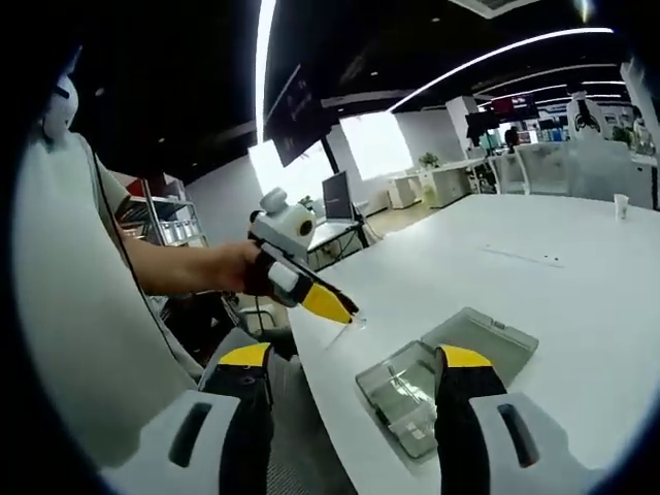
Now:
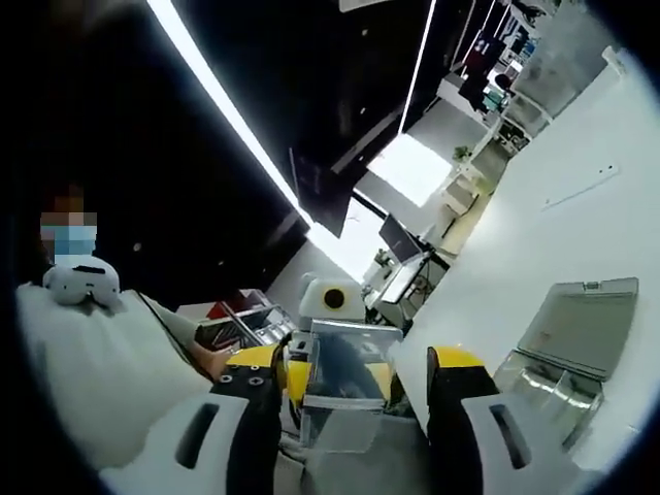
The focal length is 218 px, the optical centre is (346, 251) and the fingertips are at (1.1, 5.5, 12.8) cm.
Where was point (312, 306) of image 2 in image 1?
[288, 227]
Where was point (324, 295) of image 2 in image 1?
[302, 222]
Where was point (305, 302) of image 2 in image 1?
[283, 221]
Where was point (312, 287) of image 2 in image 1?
[295, 211]
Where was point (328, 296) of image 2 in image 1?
[304, 224]
